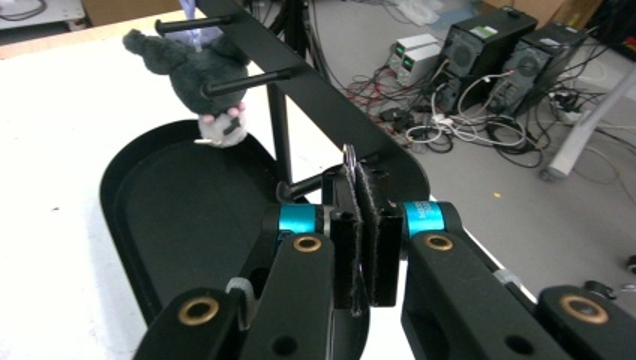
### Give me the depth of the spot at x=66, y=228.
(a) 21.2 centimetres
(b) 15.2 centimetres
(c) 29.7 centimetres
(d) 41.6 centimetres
c

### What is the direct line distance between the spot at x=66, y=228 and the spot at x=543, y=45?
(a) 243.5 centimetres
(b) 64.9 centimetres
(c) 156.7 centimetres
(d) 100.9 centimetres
c

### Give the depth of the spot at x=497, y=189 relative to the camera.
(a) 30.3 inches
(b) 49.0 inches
b

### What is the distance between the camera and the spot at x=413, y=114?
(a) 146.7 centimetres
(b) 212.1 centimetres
a

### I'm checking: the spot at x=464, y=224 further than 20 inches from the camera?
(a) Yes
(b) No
a

